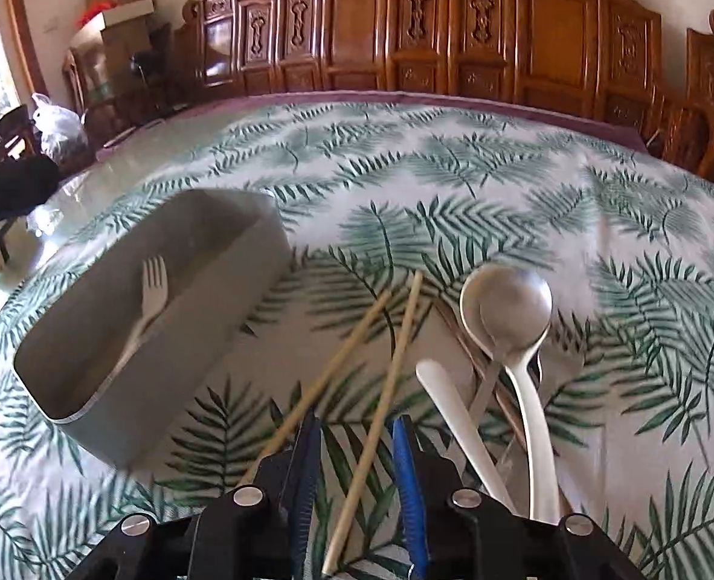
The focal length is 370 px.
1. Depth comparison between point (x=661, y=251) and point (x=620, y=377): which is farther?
point (x=661, y=251)
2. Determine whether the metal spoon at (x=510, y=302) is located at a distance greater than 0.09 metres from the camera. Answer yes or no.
yes
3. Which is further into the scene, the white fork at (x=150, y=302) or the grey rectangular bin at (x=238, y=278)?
the white fork
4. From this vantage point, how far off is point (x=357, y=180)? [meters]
approximately 0.380 metres
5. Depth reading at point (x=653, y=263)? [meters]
approximately 0.252 metres
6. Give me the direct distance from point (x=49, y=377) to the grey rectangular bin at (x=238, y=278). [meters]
approximately 0.168 metres
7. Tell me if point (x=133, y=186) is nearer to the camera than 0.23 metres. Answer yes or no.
no
